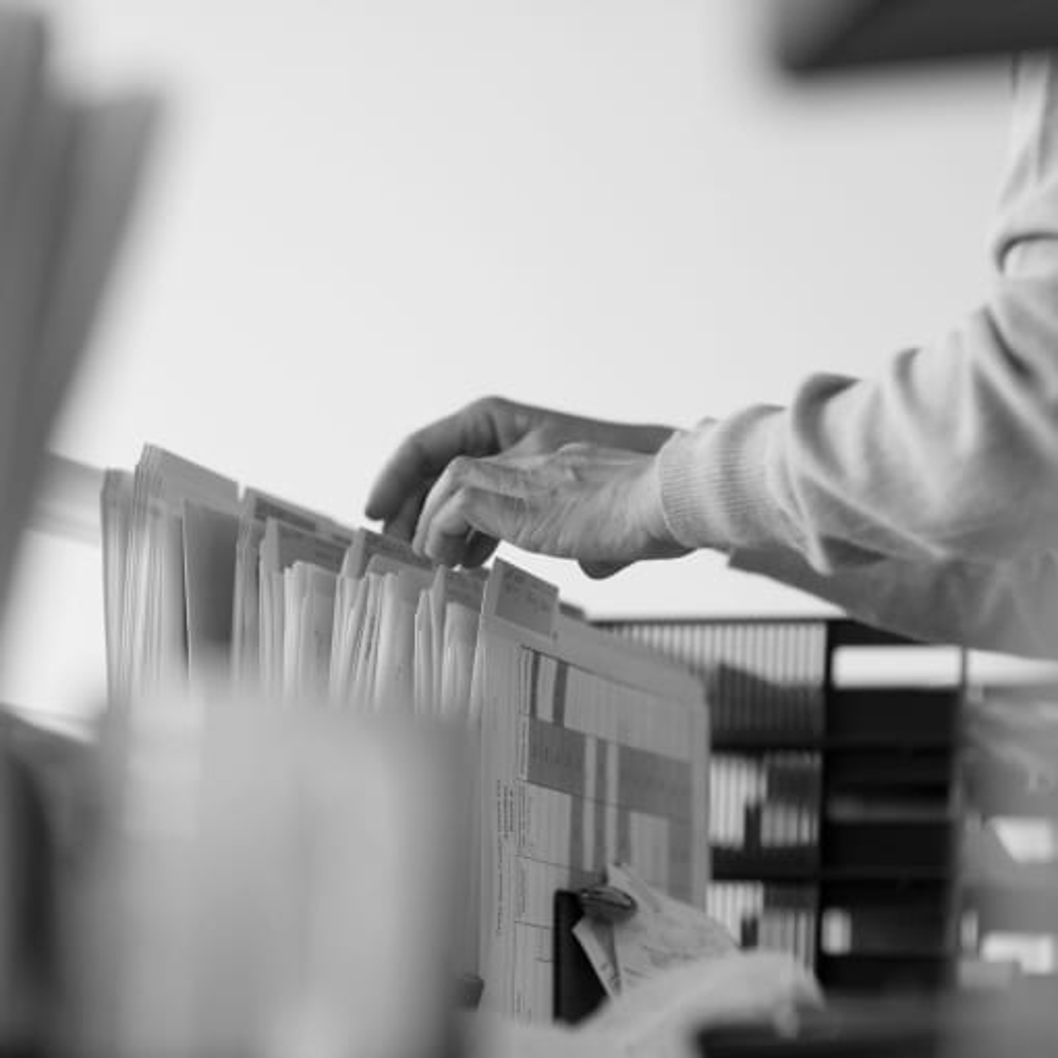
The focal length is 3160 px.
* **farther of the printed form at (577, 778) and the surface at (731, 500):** The printed form at (577, 778)
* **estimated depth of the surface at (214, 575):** 6.0 feet
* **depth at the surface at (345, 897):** 3.5 feet
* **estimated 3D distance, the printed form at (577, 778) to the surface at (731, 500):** 1.3 feet
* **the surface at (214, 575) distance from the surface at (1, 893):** 2.4 feet
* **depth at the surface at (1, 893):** 3.6 feet
